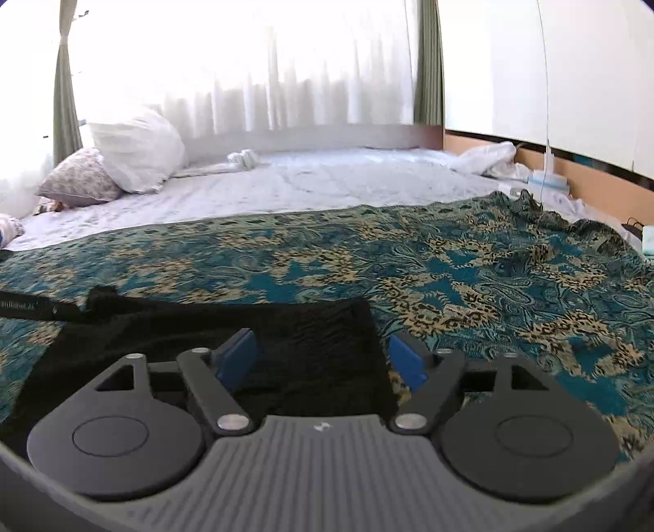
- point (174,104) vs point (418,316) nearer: point (418,316)
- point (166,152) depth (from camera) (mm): 1147
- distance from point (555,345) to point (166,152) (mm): 1404
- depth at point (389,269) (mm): 371
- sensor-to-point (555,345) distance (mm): 207
